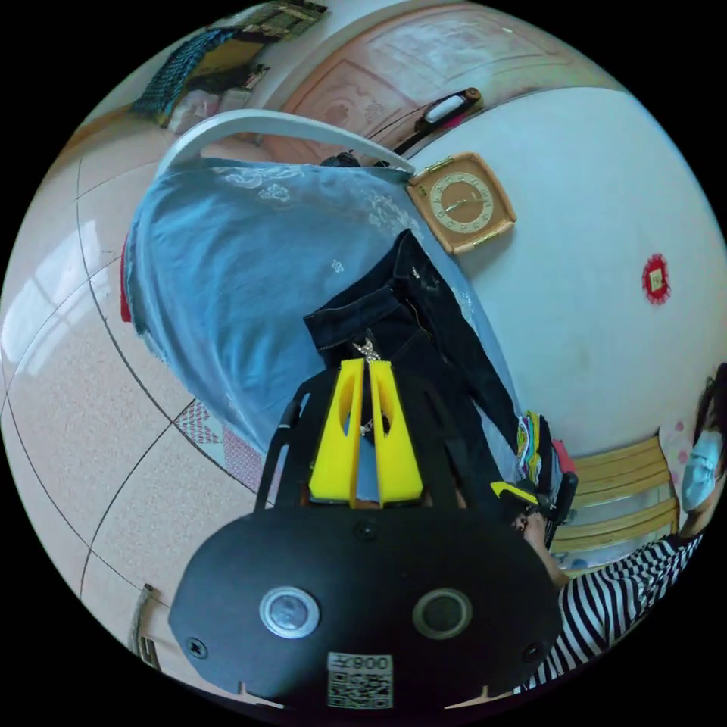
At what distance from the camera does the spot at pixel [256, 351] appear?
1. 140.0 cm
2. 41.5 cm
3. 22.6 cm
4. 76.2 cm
3.
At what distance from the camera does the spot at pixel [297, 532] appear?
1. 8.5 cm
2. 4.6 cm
2.
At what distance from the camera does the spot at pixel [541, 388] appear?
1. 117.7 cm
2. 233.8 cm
1.
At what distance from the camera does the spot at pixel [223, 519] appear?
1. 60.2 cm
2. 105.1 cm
1.
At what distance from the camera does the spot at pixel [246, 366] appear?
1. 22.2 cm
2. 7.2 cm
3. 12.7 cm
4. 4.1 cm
1.
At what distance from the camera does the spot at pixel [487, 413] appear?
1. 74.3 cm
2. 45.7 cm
1.
